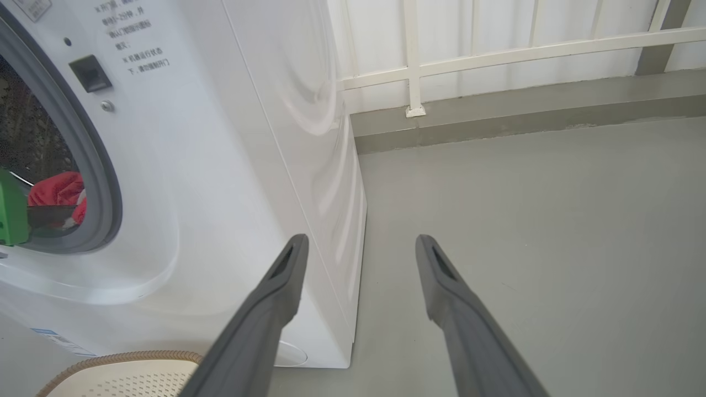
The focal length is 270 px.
How far into the scene is the point at <349, 317>, counting from the camera? Reply in plain English.
Answer: The point at <349, 317> lies at roughly 43.2 cm from the camera.
Tell me if the point at <379, 91> is farther away than the point at <217, 308>. Answer yes or no.
Answer: yes
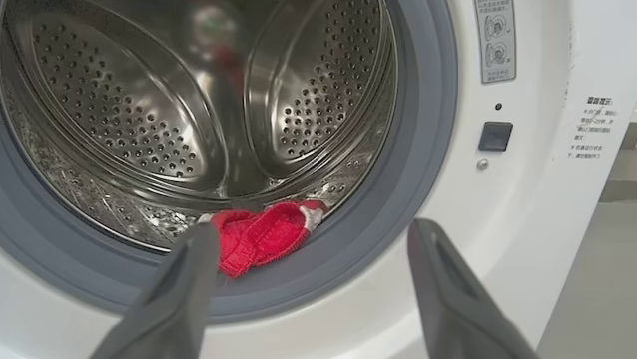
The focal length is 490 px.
How far into the scene is the point at <84, 232>, counting from the camera? Reply in plain English.
Answer: The point at <84, 232> lies at roughly 38.3 cm from the camera.
Tell me if the point at <317, 22> is farther away than the point at <52, 314>. Answer yes or no.
Answer: yes
